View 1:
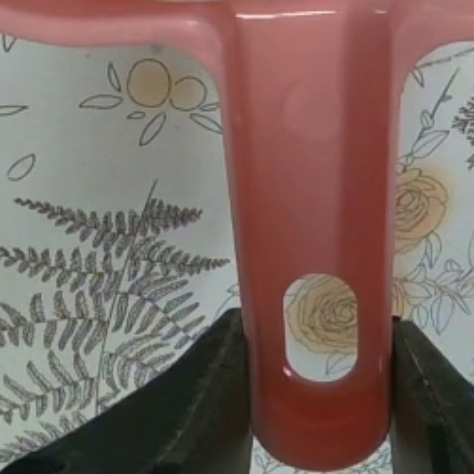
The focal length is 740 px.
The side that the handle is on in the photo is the right.
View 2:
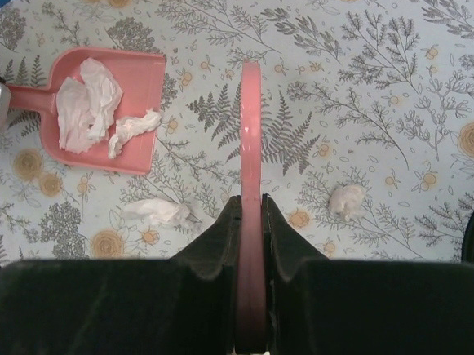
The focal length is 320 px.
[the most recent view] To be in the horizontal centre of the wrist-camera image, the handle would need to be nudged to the right.
